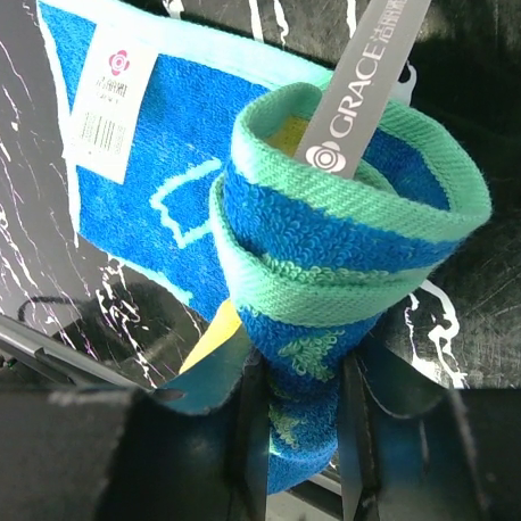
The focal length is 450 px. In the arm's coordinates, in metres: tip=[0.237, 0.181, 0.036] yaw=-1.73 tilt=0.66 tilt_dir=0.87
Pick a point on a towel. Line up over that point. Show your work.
Towel: pixel (312, 250)
Going straight down, the gripper lands at: (344, 272)
Error right in the image ≈ 0.031 m (measured parallel to the ground, though from here the point appears left of the landing spot)
Error up in the image ≈ 0.055 m
Image right, in the arm's axes = (cos(yaw), sin(yaw)) = (cos(-1.73), sin(-1.73)) = (-0.159, -0.987)
Image up, in the arm's axes = (-sin(yaw), cos(yaw)) = (0.987, -0.159)
Move = error right · image right + error up · image up = 0.031 · (-0.159, -0.987) + 0.055 · (0.987, -0.159) = (0.049, -0.039) m
Goal = tip + move = (0.237, 0.181) + (0.049, -0.039) = (0.286, 0.142) m
Distance to move = √(0.049² + (-0.039)²) = 0.063 m
Lined up before moving (within 0.02 m)? 0.063 ≥ 0.02, so no
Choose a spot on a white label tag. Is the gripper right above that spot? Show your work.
White label tag: pixel (120, 63)
Going straight down, the gripper lands at: (344, 272)
Error right in the image ≈ -0.092 m
Error up in the image ≈ 0.069 m
Image right, in the arm's axes = (cos(yaw), sin(yaw)) = (cos(-1.73), sin(-1.73)) = (-0.159, -0.987)
Image up, in the arm's axes = (-sin(yaw), cos(yaw)) = (0.987, -0.159)
Move = error right · image right + error up · image up = -0.092 · (-0.159, -0.987) + 0.069 · (0.987, -0.159) = (0.083, 0.080) m
Goal = tip + move = (0.237, 0.181) + (0.083, 0.080) = (0.320, 0.261) m
Distance to move = √(0.083² + 0.080²) = 0.115 m
Lined up (within 0.02 m)? 0.115 ≥ 0.02, so no
